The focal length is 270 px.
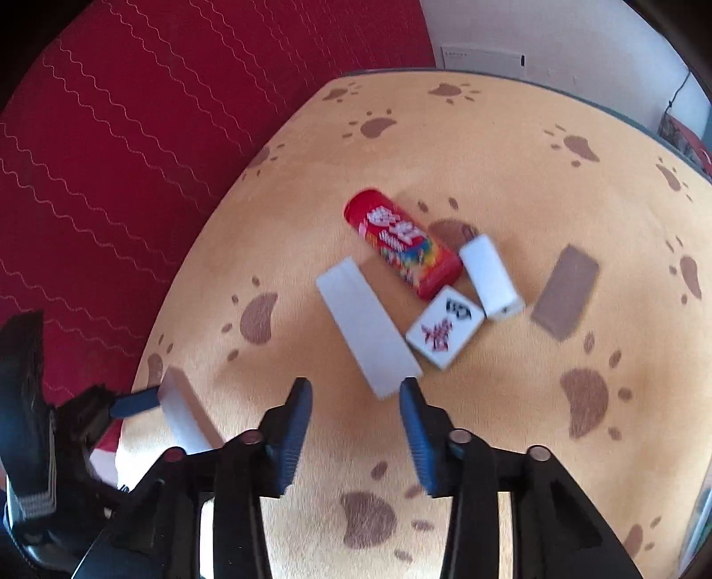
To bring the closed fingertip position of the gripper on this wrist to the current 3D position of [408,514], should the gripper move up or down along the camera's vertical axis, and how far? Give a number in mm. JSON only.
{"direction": "down", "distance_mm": 84}

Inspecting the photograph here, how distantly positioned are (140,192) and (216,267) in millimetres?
132

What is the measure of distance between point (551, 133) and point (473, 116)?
85 mm

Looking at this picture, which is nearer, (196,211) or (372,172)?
(372,172)

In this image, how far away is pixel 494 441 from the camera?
0.13m

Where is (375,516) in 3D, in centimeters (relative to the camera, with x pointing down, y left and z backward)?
(12.5, -1.1, -13.6)

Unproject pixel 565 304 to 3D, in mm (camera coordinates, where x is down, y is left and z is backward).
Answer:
(-5, -123, -128)

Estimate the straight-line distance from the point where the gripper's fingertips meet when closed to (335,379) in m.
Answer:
0.05

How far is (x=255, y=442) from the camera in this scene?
7.4 centimetres

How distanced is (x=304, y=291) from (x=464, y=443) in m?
0.16

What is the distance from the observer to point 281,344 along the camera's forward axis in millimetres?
195

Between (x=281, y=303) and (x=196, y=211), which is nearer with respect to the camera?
(x=281, y=303)

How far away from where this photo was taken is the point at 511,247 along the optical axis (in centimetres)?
16.3

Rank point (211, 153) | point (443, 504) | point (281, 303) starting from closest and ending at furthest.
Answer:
1. point (443, 504)
2. point (281, 303)
3. point (211, 153)

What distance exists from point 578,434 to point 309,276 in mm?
219

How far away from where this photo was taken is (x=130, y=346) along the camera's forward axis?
24.5 centimetres

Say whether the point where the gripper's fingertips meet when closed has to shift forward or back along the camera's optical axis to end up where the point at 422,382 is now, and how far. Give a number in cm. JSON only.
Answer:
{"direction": "forward", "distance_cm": 2.7}

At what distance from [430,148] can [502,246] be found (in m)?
0.12

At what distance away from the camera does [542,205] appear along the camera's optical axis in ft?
0.54

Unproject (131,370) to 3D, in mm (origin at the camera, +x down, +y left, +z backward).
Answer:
(70, 280, -249)

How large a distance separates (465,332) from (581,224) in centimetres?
13.8

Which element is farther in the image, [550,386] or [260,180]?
[260,180]

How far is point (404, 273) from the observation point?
16.0 centimetres

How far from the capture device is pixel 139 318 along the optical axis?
250mm

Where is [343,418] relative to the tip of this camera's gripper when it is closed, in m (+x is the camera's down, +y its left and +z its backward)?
(0.029, 0.010, -0.035)

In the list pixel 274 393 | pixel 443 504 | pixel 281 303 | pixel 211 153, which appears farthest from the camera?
pixel 211 153

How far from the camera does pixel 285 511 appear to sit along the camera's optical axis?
0.15 meters
